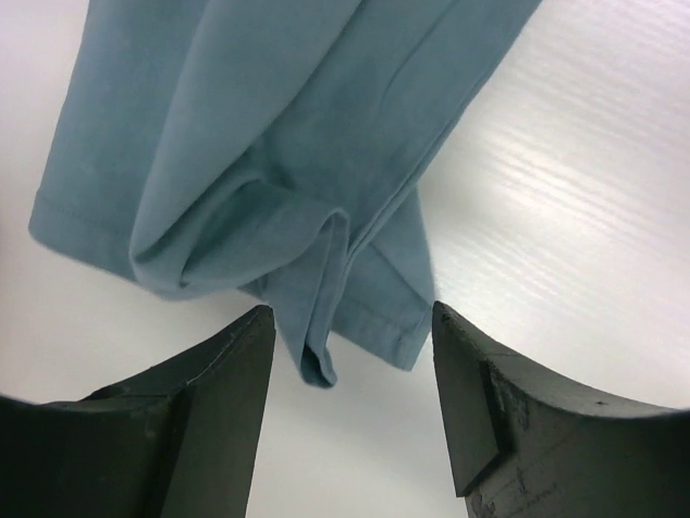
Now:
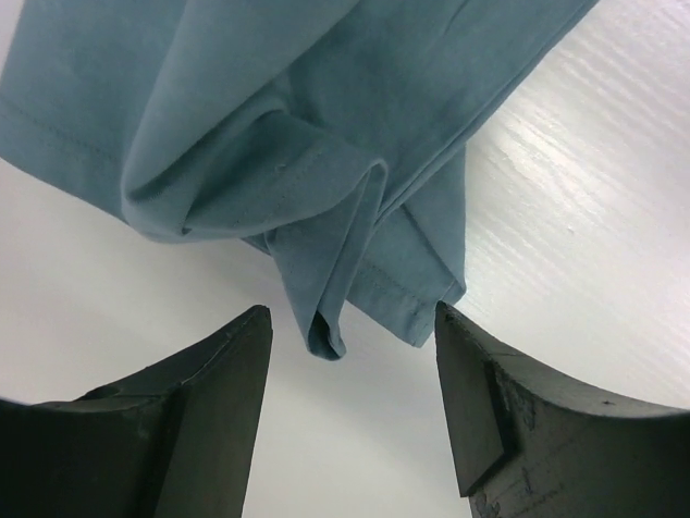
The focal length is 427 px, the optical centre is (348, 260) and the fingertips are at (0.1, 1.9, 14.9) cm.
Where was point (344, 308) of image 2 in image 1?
[331, 340]
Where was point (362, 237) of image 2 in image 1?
[336, 276]
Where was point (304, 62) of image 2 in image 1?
[274, 140]
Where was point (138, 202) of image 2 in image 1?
[143, 264]
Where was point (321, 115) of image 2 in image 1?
[294, 180]
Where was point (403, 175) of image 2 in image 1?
[365, 220]
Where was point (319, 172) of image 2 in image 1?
[287, 225]
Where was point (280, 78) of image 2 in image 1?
[256, 155]
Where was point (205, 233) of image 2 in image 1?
[203, 288]
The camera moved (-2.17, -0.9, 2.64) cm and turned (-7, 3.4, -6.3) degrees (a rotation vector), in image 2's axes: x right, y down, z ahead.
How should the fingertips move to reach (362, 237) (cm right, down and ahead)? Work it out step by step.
Match in image 1: (336, 276)
Lens distortion: small
With the camera's turn undone = (336, 276) rotated by (7, -3.4, 6.3) degrees = (312, 221)
Shift in x = 312 - 362 = -50 px
Pixels from centre = 312 - 348 = -36 px
Depth = (focal length · move right - pixels from centre · move ahead) / shift = (427 · (-2.17) - (-36) · 2.64) / (-50) = (-926.59 - (-95.04)) / (-50) = -831.55 / (-50) = 16.6 cm
Right of the camera = (x - centre x) · depth / focal length = (362 - 348) · 16.6 / 427 = 0.5 cm
Down from the camera = (y - centre y) · depth / focal length = (237 - 260) · 16.6 / 427 = -0.9 cm
From the fingertips = (right, down, depth) - fingertips = (0.5, -0.9, 16.6) - (0.1, 1.9, 14.9) = (0.4, -2.8, 1.7) cm
Between the fingers? no
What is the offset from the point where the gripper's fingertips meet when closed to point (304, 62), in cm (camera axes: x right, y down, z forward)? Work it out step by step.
Match in image 1: (274, 140)
Lens distortion: small
With the camera's turn undone = (274, 140) rotated by (7, -3.4, 6.3) degrees = (261, 70)
Shift in x = 261 - 304 = -43 px
Pixels from centre = 261 - 348 = -87 px
Depth = (focal length · move right - pixels from centre · move ahead) / shift = (427 · (-2.17) - (-87) · 2.64) / (-43) = (-926.59 - (-229.68)) / (-43) = -696.91 / (-43) = 16.2 cm
Right of the camera = (x - centre x) · depth / focal length = (304 - 348) · 16.2 / 427 = -1.7 cm
Down from the camera = (y - centre y) · depth / focal length = (62 - 260) · 16.2 / 427 = -7.5 cm
From the fingertips = (right, down, depth) - fingertips = (-1.7, -7.5, 16.2) - (0.1, 1.9, 14.9) = (-1.8, -9.4, 1.3) cm
Between the fingers? no
